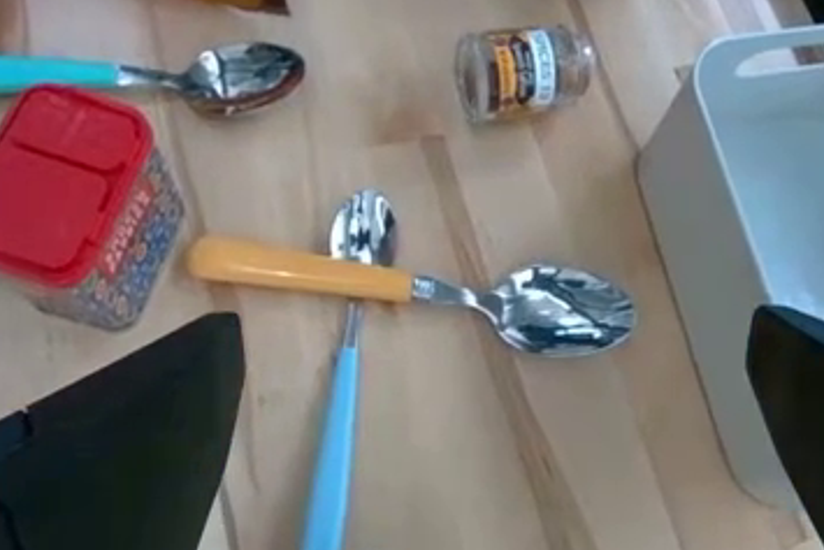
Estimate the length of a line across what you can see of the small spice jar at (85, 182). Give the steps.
True size ≈ 6.9 cm
Opposite edges: (30, 293), (125, 104)
Size in pixels = √((125 - 30)² + (293 - 104)²) = 212 px
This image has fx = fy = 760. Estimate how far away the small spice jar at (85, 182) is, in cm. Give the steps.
Depth = focal length · true size / size in pixels = 760 · 6.9 / 212 = 24.7 cm
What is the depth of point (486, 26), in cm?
39.1
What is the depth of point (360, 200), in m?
0.33
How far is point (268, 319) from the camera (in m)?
0.32
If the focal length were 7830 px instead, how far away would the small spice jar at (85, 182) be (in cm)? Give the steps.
Depth = focal length · true size / size in pixels = 7830 · 6.9 / 212 = 254.8 cm
